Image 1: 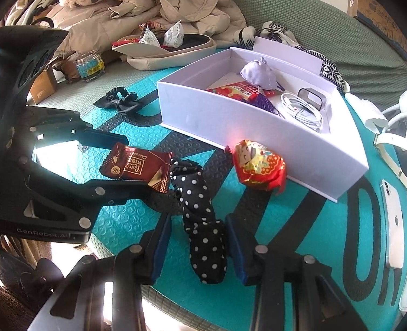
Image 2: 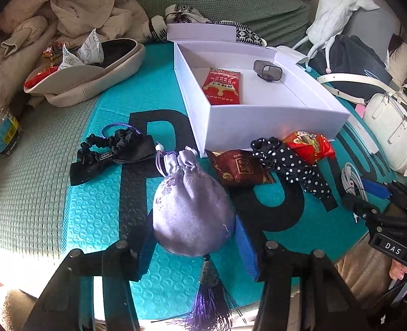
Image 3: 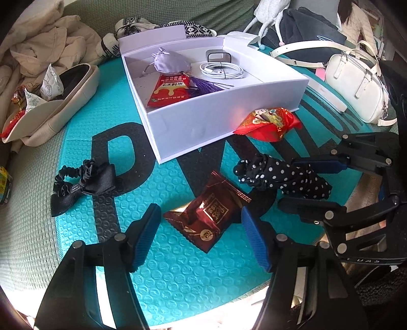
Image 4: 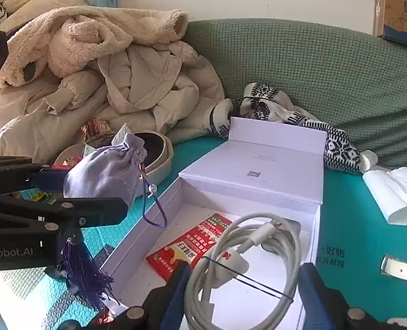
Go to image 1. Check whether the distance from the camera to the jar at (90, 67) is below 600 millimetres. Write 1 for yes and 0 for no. 1
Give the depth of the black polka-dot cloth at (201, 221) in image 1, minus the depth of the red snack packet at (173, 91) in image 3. -98 millimetres
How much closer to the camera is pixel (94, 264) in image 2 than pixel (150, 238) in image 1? 27 millimetres
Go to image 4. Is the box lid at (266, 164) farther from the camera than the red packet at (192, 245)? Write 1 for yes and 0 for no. 1
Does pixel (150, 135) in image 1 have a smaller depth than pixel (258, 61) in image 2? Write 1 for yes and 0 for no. 1
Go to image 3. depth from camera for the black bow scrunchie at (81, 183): about 117 millimetres
